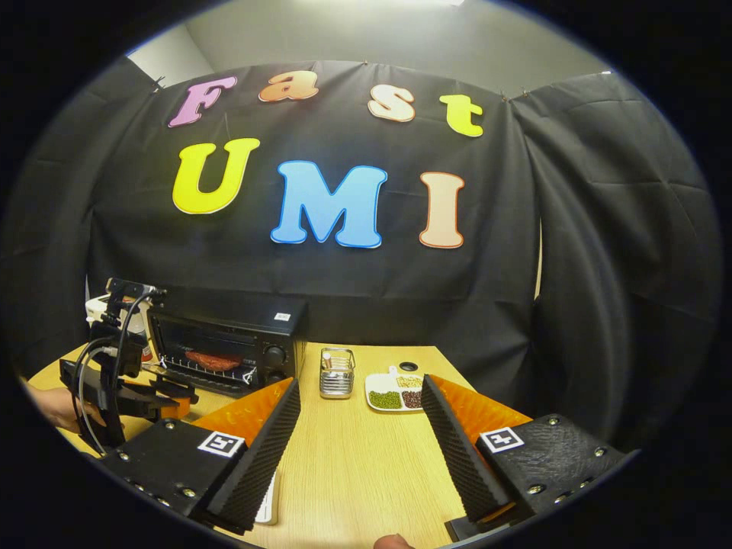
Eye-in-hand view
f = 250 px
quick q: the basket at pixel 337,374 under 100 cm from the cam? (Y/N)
Y.

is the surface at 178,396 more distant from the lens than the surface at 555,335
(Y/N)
N.

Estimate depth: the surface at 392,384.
Depth: 51.5 cm.

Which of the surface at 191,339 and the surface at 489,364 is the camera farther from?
That's the surface at 489,364.

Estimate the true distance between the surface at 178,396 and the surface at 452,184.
I'd say 95.8 cm.

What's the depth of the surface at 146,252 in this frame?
Its depth is about 63.4 cm.

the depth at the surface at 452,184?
Around 76.4 cm.

